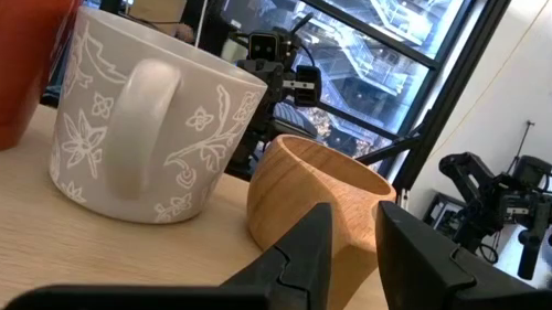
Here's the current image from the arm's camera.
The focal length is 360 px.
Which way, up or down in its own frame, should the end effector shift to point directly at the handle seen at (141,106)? Up
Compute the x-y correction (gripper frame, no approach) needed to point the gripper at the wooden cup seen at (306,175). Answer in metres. 0.018 m to the left and 0.023 m down
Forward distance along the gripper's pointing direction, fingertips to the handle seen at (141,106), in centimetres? Roughly 5.0 cm
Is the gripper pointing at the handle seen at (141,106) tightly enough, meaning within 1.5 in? No
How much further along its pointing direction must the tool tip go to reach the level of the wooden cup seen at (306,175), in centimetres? Roughly 8.6 cm
